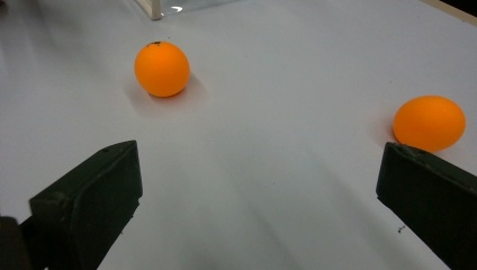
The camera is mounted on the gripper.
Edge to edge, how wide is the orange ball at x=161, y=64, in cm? Maybe 3.7 cm.
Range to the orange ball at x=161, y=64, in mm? It's 166 mm away.
